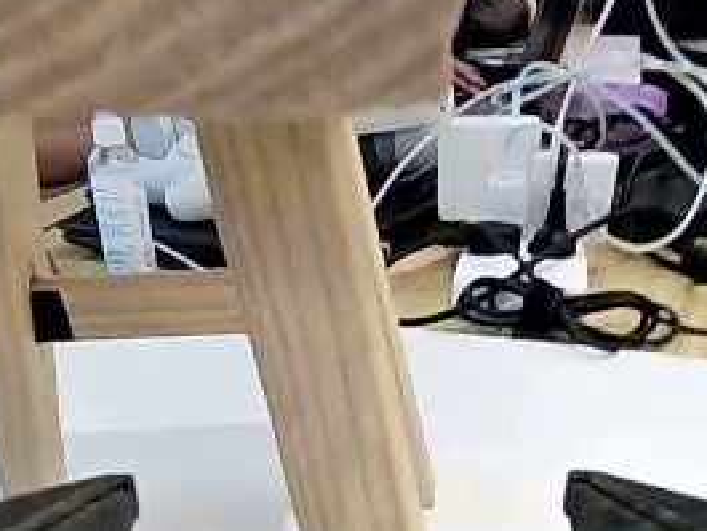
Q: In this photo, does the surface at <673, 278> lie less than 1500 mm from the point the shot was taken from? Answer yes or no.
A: yes
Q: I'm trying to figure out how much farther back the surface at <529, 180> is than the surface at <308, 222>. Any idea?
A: 502 mm
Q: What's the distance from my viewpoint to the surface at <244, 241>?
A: 113 mm
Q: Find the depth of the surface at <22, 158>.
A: 275 mm
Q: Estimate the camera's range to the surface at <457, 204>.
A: 665 mm
